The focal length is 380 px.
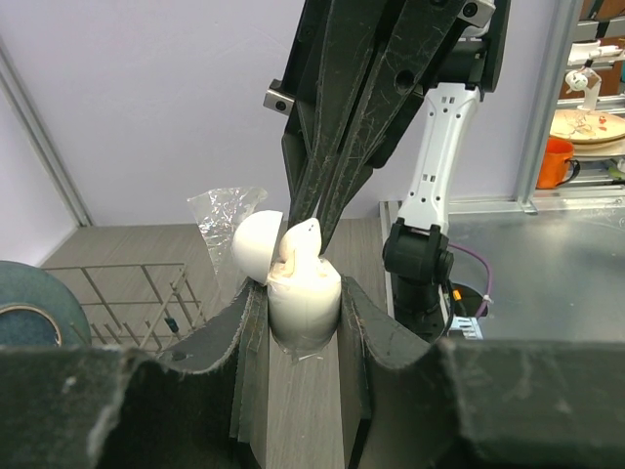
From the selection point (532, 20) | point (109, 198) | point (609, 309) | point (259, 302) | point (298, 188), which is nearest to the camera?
point (259, 302)

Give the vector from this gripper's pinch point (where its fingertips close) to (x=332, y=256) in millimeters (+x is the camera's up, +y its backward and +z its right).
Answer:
(-19, -566, 39)

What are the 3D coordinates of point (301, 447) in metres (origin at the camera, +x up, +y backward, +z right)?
(-0.240, -0.434, -0.014)

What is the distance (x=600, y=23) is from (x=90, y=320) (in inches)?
43.64

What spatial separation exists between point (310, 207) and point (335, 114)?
0.130 ft

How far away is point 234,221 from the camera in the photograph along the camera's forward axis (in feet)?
0.422

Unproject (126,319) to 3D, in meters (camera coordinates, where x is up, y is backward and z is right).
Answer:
(-0.137, -0.632, -0.310)

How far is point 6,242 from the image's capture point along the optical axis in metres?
0.751

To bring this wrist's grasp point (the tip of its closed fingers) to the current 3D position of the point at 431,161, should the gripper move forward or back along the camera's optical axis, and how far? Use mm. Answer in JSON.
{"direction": "forward", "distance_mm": 341}

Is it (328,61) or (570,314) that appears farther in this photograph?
(570,314)

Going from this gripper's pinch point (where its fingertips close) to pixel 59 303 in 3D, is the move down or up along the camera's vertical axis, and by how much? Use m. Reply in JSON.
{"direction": "down", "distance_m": 0.066}

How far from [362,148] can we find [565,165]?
80.9 cm

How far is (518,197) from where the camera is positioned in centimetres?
78.6

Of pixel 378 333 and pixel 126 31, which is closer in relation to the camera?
pixel 378 333

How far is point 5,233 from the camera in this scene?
0.752 meters

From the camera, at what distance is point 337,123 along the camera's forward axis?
0.518 feet

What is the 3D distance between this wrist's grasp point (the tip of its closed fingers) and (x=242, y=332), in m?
0.064

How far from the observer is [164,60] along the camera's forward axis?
27.93 inches

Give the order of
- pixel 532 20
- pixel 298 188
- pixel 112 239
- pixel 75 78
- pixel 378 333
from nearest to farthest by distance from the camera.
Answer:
pixel 378 333, pixel 298 188, pixel 532 20, pixel 75 78, pixel 112 239

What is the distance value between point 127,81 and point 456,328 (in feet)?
2.428

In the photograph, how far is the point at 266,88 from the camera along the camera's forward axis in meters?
0.720

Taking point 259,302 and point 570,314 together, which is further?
point 570,314

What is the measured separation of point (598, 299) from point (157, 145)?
0.845 metres

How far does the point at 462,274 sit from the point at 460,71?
0.320 m

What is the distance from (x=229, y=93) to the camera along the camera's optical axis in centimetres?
73.3

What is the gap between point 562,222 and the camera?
727 millimetres

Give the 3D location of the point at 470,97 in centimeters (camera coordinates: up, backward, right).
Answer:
(17.2, -47.2, 19.4)
